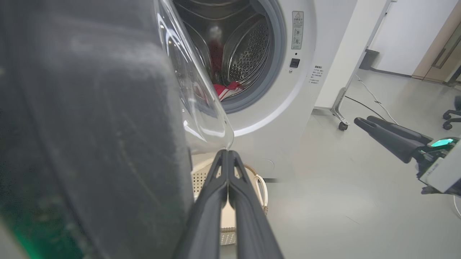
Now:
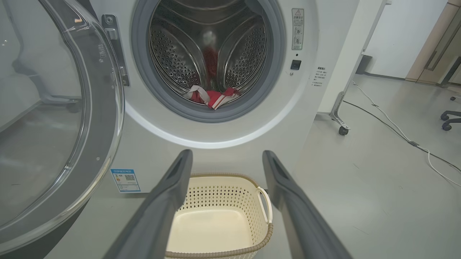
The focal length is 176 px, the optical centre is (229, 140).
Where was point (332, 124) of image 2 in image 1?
[333, 119]
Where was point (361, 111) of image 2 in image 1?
[363, 107]
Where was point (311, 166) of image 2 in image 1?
[308, 159]
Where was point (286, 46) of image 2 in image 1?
[286, 46]
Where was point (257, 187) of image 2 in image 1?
[255, 175]
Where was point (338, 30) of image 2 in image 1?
[335, 31]
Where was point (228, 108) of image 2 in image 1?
[231, 101]
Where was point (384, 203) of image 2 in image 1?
[376, 195]
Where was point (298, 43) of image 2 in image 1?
[297, 43]
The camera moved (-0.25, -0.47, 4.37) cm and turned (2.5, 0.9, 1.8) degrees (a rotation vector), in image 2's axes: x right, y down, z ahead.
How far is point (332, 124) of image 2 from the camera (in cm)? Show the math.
Same point in image 1: (333, 119)
Lens distortion: small
Without the rotation = (333, 119) rotated by (-2.5, -0.9, -1.8) degrees = (328, 124)
Shift in x = 328 - 332 = -4 px, too small to triangulate
Estimated depth ≈ 123.9 cm
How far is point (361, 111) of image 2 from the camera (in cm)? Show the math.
Same point in image 1: (363, 107)
Lens distortion: small
Without the rotation = (363, 107) rotated by (-2.5, -0.9, -1.8) degrees = (357, 111)
Shift in x = 357 - 361 = -4 px, too small to triangulate
Estimated depth ≈ 150.4 cm
